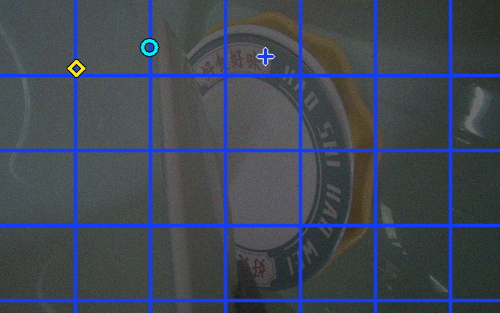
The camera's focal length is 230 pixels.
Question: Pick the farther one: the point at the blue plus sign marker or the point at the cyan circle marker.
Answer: the point at the cyan circle marker

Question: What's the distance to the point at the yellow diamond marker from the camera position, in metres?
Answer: 0.151 m

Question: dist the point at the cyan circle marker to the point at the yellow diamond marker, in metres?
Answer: 0.059 m

